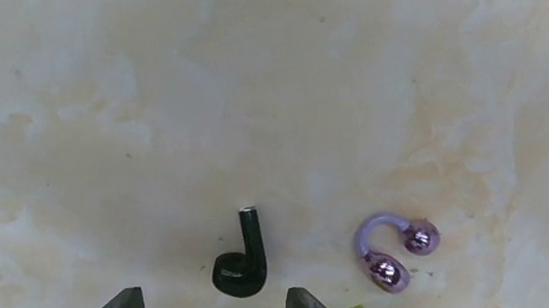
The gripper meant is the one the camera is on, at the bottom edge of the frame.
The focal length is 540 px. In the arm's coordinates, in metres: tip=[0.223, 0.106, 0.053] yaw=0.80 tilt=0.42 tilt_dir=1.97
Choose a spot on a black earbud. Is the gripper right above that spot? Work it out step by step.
Black earbud: at (241, 268)
Going straight down, the gripper lands at: (195, 236)
Error right in the picture ≈ 0.015 m
Error up in the picture ≈ -0.011 m
Picture right, in the arm's axes = (cos(yaw), sin(yaw)) = (cos(0.80), sin(0.80)) = (0.697, 0.717)
Picture up, in the arm's axes = (-sin(yaw), cos(yaw)) = (-0.717, 0.697)
Move = error right * picture right + error up * picture up = 0.015 * (0.697, 0.717) + (-0.011) * (-0.717, 0.697) = (0.018, 0.003) m
Goal = tip + move = (0.223, 0.106) + (0.018, 0.003) = (0.241, 0.109) m
Distance to move = sqrt(0.018^2 + 0.003^2) = 0.018 m
Lined up (within 0.02 m)? 0.018 < 0.02, so yes
